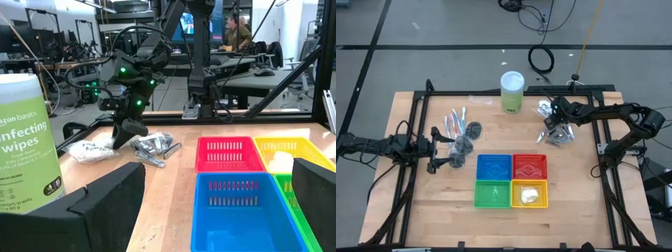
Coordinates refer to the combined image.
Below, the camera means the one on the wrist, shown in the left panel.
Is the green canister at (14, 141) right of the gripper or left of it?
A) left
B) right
A)
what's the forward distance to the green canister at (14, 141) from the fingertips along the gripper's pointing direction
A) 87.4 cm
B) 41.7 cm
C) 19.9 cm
C)
